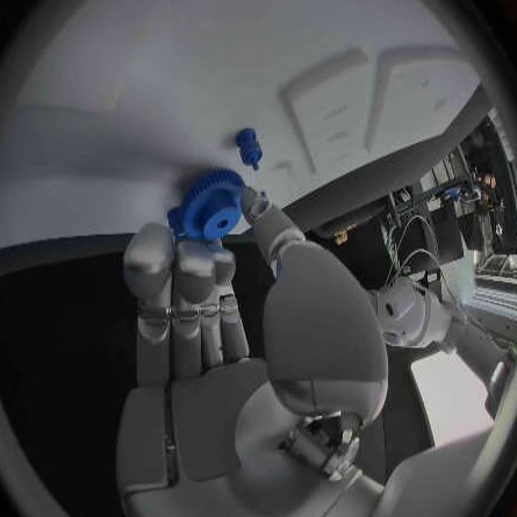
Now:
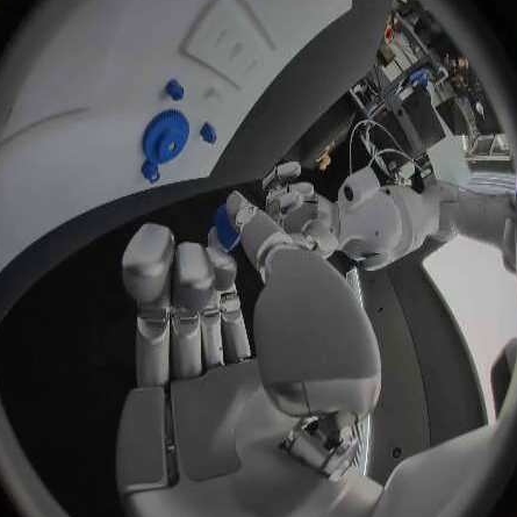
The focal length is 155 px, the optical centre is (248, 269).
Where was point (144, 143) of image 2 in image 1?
[182, 193]
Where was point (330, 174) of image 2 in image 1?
[343, 250]
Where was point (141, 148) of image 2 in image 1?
[175, 193]
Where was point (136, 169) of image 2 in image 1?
[162, 213]
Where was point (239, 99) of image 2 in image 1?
[307, 180]
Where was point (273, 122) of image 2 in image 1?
[320, 205]
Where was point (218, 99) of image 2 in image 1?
[288, 174]
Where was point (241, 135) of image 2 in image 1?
[287, 208]
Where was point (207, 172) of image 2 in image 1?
[239, 232]
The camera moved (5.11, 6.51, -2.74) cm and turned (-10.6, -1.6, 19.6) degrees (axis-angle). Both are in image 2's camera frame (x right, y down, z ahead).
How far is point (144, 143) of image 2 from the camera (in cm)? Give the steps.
Same point in image 1: (182, 193)
Lens distortion: too large to triangulate
Depth by eye ≈ 12.5 cm
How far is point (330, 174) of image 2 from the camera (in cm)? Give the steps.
Same point in image 1: (343, 250)
Lens distortion: too large to triangulate
Depth by eye ≈ 217.5 cm
